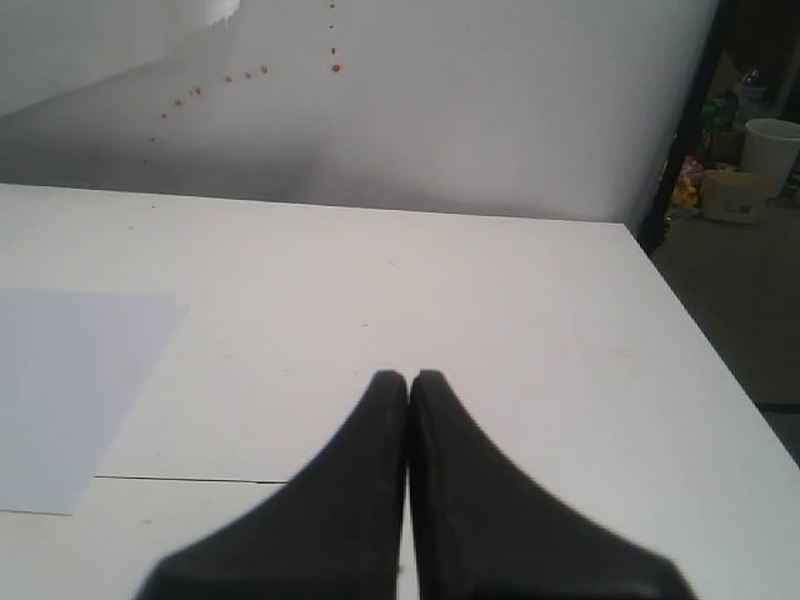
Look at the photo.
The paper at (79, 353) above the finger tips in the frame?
yes
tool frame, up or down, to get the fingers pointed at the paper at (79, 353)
down
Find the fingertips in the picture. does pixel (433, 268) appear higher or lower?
higher
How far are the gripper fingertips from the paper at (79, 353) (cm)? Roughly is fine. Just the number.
41
